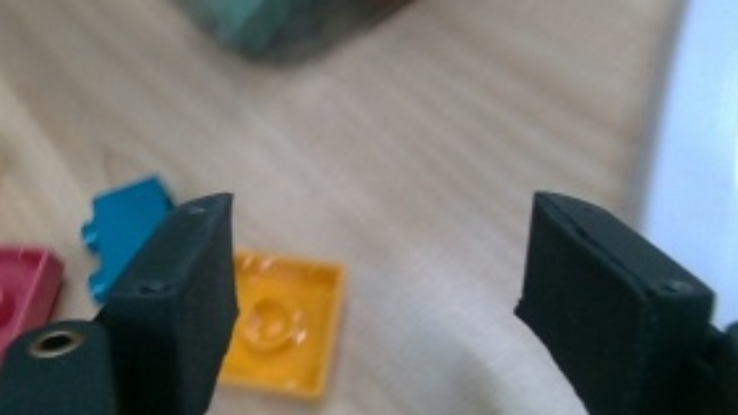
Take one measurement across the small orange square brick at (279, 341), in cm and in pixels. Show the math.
Real size ≈ 3.3 cm
Edges: (273, 392), (292, 255)
Apparent size = √((292 - 273)² + (392 - 255)²) = 138 px
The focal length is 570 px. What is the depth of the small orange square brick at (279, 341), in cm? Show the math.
Distance = focal length · real size / apparent size = 570 · 3.3 / 138 = 13.6 cm
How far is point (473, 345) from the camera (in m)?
0.138
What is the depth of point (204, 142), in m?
0.178
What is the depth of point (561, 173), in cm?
16.0
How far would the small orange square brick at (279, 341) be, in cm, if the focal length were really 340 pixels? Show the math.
Distance = focal length · real size / apparent size = 340 · 3.3 / 138 = 8.1 cm
